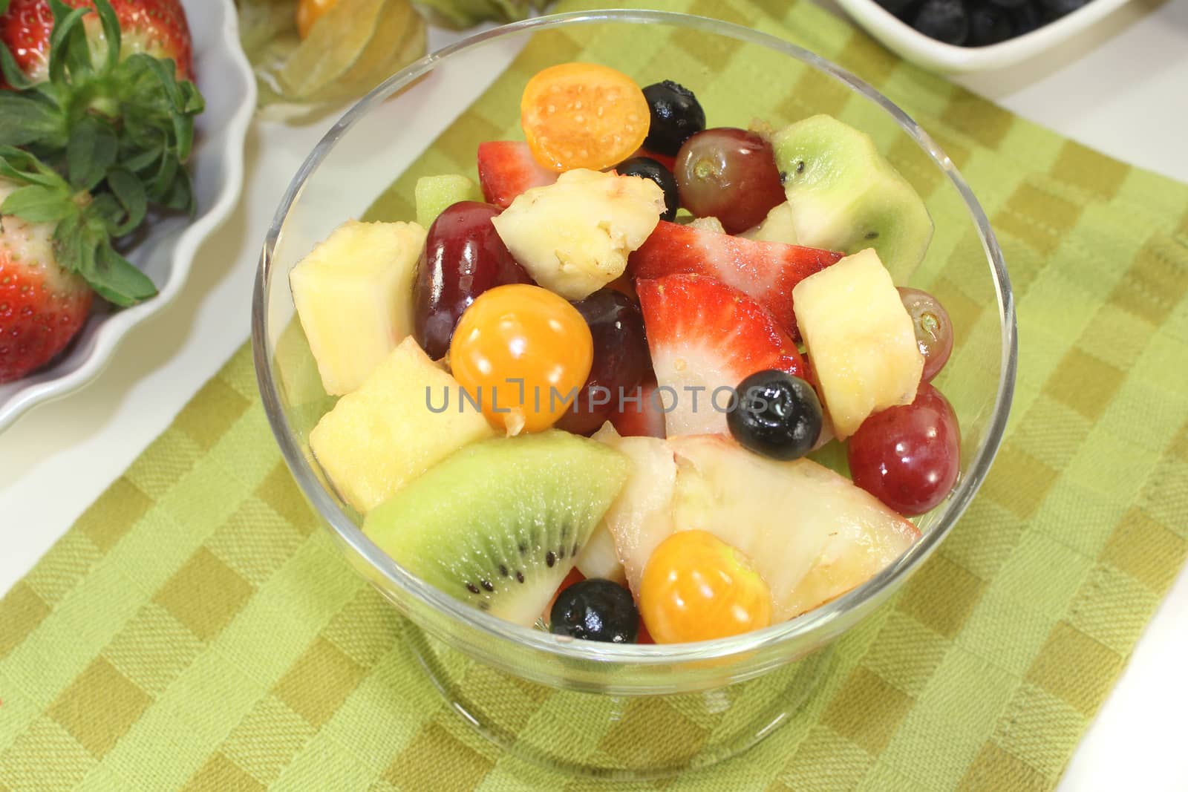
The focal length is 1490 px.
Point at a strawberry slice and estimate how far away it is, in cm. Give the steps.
Pixel: (733, 265)
Edges: (635, 251), (840, 257)
Apparent size = sqrt((840 - 635)^2 + (257 - 251)^2) = 205 px
True size: about 3.3 cm
Distance from the camera = focal length * true size / apparent size = 1490 * 3.3 / 205 = 24.0 cm
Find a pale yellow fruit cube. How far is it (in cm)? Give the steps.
Pixel: (857, 340)
Edges: (843, 259), (873, 411)
Apparent size = sqrt((873 - 843)^2 + (411 - 259)^2) = 155 px
True size: about 2.3 cm
Distance from the camera = focal length * true size / apparent size = 1490 * 2.3 / 155 = 22.1 cm
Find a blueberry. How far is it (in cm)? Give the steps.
Pixel: (776, 415)
Edges: (738, 394), (817, 437)
Apparent size = sqrt((817 - 738)^2 + (437 - 394)^2) = 90 px
True size: about 1.3 cm
Distance from the camera = focal length * true size / apparent size = 1490 * 1.3 / 90 = 21.5 cm
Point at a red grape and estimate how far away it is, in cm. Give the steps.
Pixel: (459, 271)
Edges: (423, 347), (488, 203)
Apparent size = sqrt((488 - 423)^2 + (347 - 203)^2) = 158 px
True size: about 2.4 cm
Distance from the camera = focal length * true size / apparent size = 1490 * 2.4 / 158 = 22.6 cm
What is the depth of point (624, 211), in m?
0.230
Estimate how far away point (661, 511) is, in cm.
22.0
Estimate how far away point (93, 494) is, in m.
0.275
